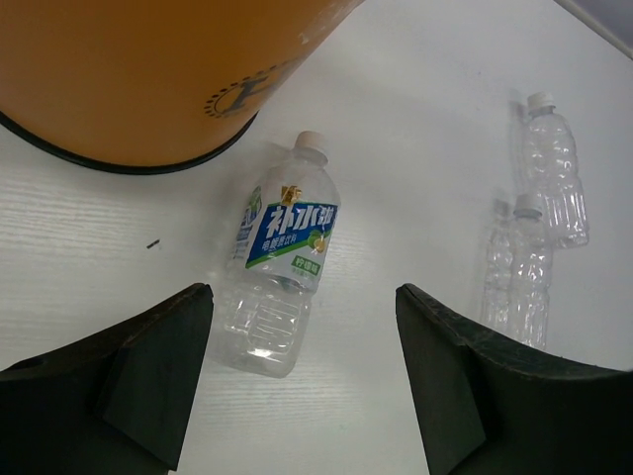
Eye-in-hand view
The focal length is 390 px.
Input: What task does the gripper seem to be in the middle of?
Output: Picking up a plastic bottle
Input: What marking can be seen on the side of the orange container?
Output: It has a dark logo with a letter-like symbol partly ringed by small dots.
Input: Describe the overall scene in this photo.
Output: Two black gripper fingers reach over a white surface toward a clear plastic bottle with a colourful label. Two more clear bottles without labels lie off to the right. A large orange container with a dark rim at its base stands at the upper left.
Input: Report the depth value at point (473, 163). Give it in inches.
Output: 19.1
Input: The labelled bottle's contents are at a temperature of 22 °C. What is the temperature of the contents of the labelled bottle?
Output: 22 °C
